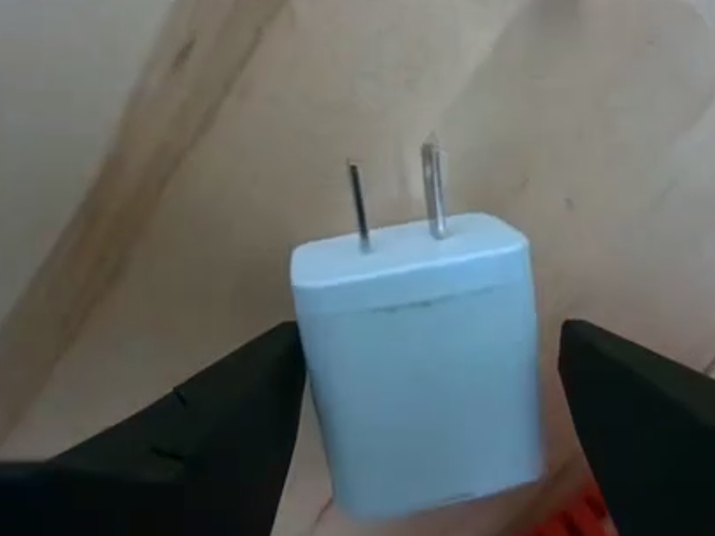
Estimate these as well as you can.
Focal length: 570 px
Measured left/right from the fingertips, the white plug-in charger block at [419, 366] sits 5 millimetres left.
